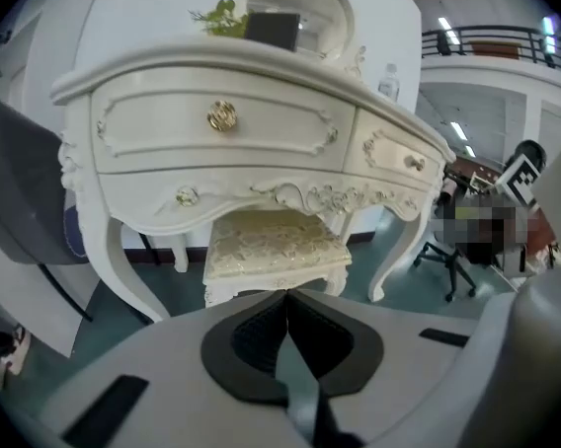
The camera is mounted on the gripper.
Query: what's the real distance the table at (x=261, y=118) to pixel (x=297, y=154)
Result: approximately 64 mm
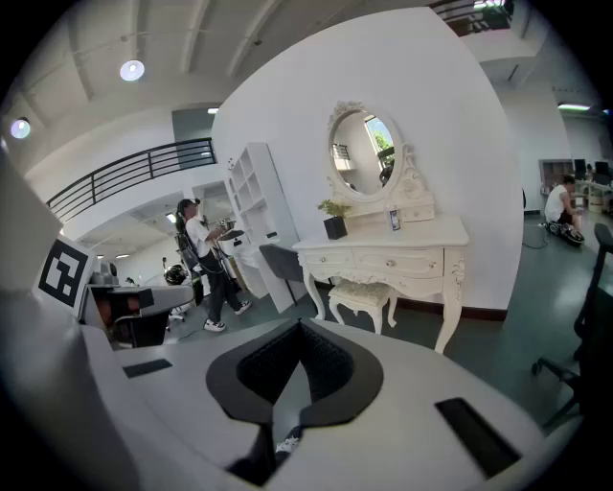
Query: what's the real distance pixel (x=258, y=275) to the table at (x=401, y=235)
Result: approximately 1880 mm
